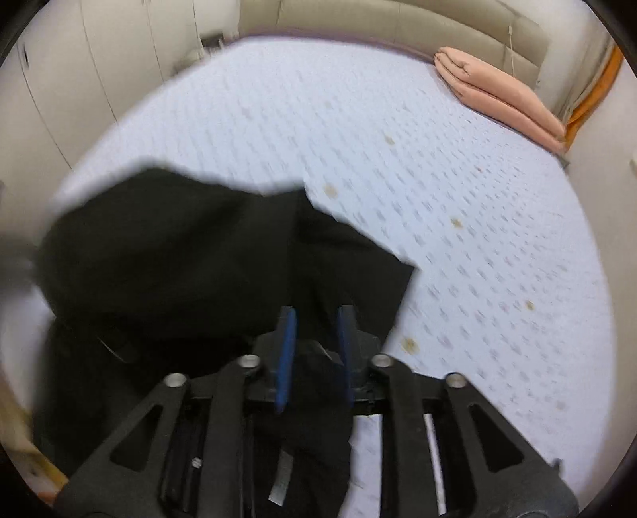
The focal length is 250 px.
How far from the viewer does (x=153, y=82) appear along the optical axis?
1.036 metres

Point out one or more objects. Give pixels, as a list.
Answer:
- orange curtain [597, 87]
- bed sheet [438, 179]
- folded peach blanket [497, 99]
- beige headboard [378, 24]

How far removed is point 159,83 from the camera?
109.0 cm

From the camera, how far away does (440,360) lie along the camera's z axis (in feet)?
1.048
